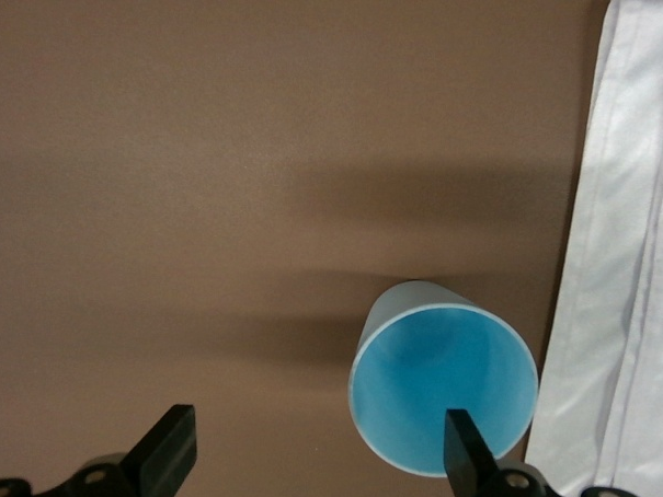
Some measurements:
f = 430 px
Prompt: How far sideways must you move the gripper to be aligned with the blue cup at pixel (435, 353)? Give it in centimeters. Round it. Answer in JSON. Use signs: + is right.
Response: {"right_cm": 6}

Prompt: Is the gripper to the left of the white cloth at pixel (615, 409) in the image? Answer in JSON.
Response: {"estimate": true}

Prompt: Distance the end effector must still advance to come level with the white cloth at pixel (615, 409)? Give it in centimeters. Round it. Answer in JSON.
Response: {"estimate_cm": 9}

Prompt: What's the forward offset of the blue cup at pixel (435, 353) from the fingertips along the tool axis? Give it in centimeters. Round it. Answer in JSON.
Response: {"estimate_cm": 9}

